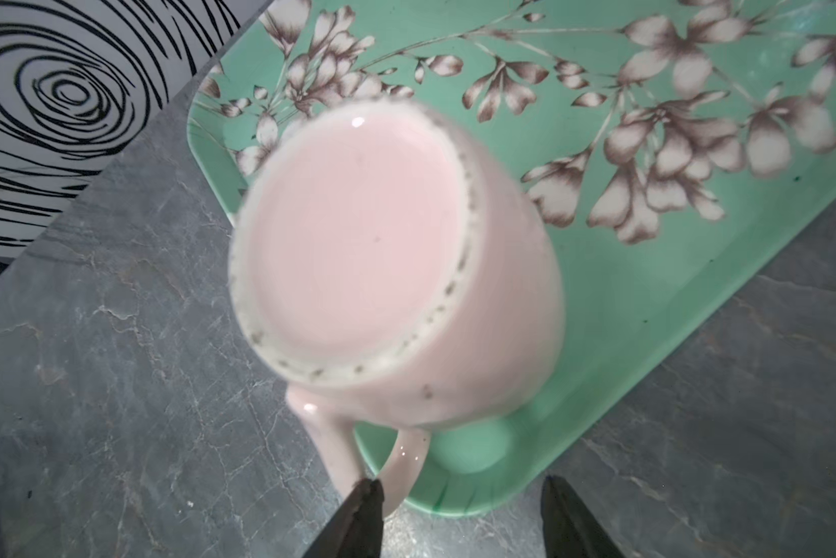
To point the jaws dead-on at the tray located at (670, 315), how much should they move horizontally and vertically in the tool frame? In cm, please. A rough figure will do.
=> right 8 cm and up 2 cm
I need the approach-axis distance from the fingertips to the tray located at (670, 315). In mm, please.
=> 54 mm
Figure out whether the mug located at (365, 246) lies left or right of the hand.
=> left
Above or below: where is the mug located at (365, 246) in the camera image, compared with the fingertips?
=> above
